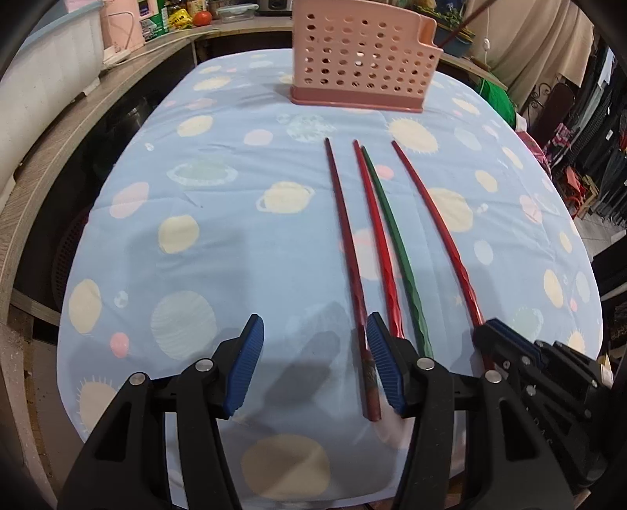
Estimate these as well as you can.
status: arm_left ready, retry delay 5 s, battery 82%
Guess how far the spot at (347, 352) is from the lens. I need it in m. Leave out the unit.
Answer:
0.136
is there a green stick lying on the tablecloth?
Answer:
yes, one green stick
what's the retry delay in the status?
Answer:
The retry delay is 5 s.
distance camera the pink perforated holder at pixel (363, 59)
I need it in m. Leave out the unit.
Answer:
0.204
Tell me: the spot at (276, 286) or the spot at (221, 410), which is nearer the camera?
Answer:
spot at (221, 410)
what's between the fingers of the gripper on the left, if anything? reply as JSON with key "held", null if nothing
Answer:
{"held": null}
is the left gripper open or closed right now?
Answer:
open, fingers apart
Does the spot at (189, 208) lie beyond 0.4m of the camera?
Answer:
nope
